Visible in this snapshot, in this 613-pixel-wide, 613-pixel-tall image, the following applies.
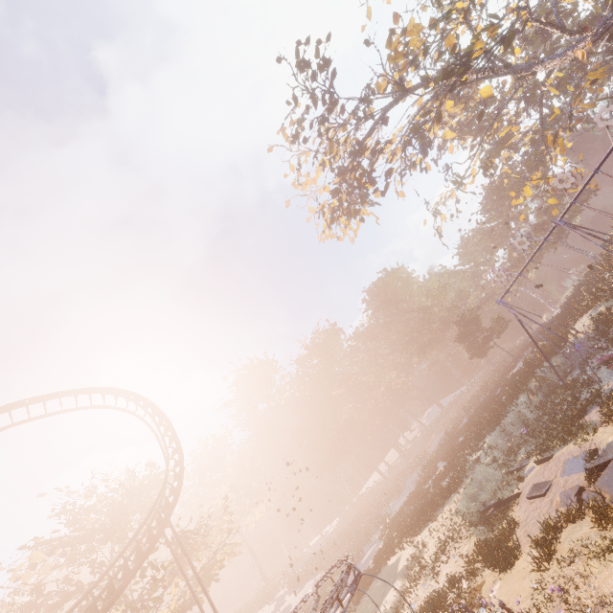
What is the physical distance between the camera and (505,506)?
45.8 ft

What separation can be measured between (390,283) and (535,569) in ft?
179

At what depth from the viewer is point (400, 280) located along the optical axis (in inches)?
2462

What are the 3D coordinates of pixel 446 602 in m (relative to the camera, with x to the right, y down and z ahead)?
(5.51, 11.64, 12.03)

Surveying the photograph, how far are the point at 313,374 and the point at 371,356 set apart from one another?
13755mm

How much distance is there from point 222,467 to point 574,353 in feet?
201

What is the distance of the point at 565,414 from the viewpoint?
16484 mm

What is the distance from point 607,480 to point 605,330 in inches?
568

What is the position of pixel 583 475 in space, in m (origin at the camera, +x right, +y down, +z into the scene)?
(10.02, 6.11, 11.07)

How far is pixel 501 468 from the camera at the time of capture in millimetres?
18641

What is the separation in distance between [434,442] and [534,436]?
165ft

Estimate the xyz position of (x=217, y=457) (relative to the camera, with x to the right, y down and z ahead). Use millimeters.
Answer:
(-17281, 29424, 59781)

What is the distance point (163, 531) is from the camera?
1775 centimetres

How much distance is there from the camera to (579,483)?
10930 millimetres

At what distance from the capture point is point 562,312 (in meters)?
36.2

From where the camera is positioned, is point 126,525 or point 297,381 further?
point 297,381

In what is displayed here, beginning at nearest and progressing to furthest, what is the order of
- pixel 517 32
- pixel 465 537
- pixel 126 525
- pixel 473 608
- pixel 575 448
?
pixel 473 608, pixel 575 448, pixel 465 537, pixel 517 32, pixel 126 525

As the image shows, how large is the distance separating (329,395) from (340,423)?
6.11 meters

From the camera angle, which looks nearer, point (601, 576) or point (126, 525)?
point (601, 576)

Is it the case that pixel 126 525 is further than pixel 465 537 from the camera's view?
Yes

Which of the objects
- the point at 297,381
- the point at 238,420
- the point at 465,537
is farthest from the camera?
the point at 238,420

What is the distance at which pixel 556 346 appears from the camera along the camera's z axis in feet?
78.3

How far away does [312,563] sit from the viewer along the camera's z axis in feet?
138
